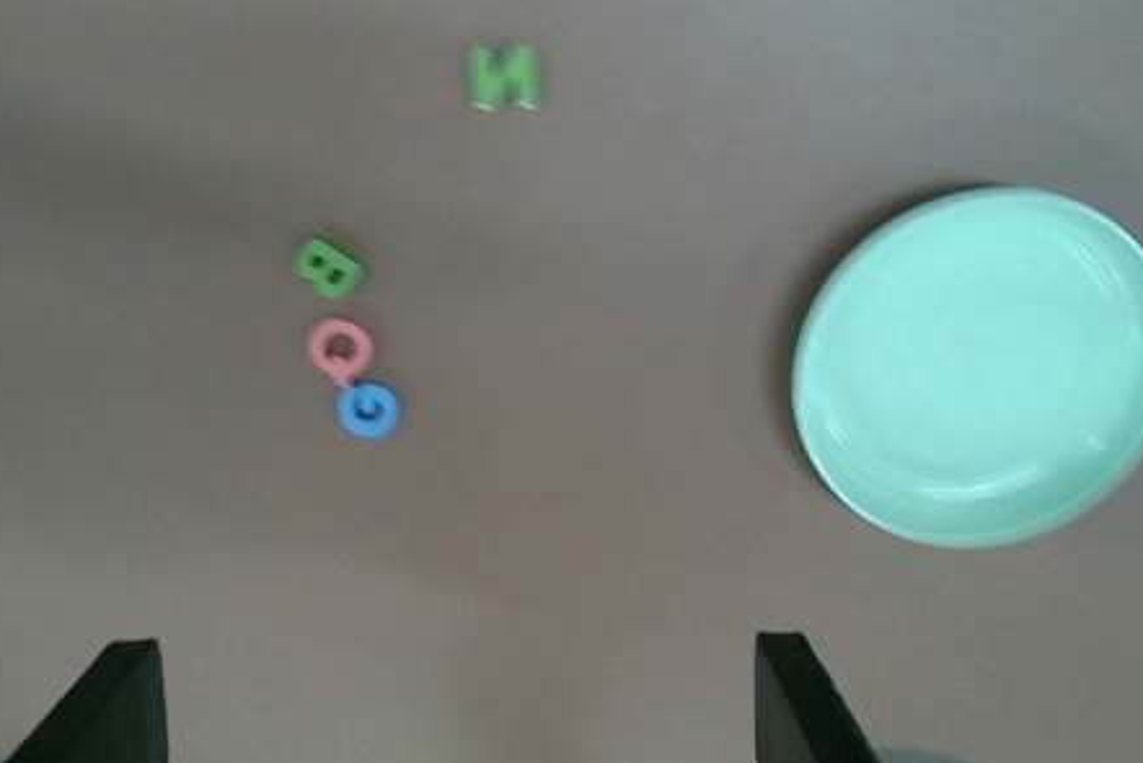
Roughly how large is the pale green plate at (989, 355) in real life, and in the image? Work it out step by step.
Real size ≈ 19.7 cm
Edges: (850, 503), (1123, 230)
Size in pixels = √((1123 - 850)² + (503 - 230)²) = 386 px
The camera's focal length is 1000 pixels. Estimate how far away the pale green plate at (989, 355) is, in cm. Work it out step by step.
Distance from the camera = focal length · real size / size in pixels = 1000 · 19.7 / 386 = 51.0 cm
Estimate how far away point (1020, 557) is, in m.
0.58
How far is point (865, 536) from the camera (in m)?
0.57
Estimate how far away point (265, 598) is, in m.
0.59
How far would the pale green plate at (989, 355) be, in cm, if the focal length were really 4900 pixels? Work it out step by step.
Distance from the camera = focal length · real size / size in pixels = 4900 · 19.7 / 386 = 250.1 cm
